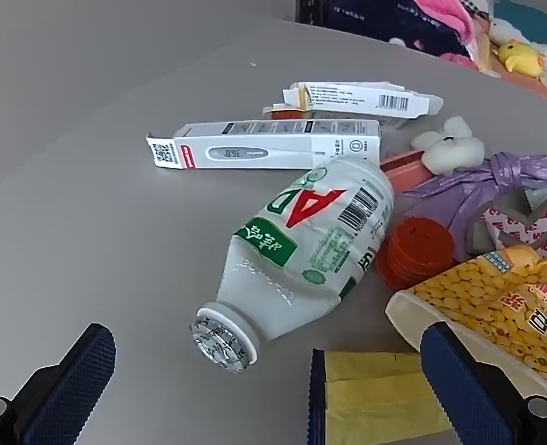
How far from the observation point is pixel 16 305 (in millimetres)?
189

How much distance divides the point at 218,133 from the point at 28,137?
0.597 ft

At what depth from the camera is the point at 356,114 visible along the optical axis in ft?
0.942

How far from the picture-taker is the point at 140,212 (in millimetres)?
246

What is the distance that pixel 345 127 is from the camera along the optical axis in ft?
0.779

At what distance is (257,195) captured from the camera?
0.257 m

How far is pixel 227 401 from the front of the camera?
0.160m

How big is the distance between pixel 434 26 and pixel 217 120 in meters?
0.484

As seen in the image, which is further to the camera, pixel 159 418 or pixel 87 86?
pixel 87 86

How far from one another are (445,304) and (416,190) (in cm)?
11.9

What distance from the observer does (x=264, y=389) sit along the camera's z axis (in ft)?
0.540

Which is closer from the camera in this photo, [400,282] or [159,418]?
[159,418]

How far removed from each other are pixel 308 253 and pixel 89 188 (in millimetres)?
182

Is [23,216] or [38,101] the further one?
[38,101]

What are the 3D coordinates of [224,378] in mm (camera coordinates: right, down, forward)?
(-23, 75, 168)

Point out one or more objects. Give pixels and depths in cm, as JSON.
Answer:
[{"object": "torn white box", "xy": [360, 98], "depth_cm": 27.9}, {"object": "flat yellow wrapper", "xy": [375, 398], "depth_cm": 15.3}, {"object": "red lid", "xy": [414, 249], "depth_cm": 18.3}, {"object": "squashed white bottle", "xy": [299, 258], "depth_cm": 18.4}, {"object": "thermometer box", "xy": [269, 146], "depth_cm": 24.7}, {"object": "gray counter", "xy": [26, 210], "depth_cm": 24.7}]

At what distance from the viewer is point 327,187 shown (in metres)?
0.208

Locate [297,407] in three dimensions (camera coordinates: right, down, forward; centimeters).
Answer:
(1.1, 8.5, 15.8)
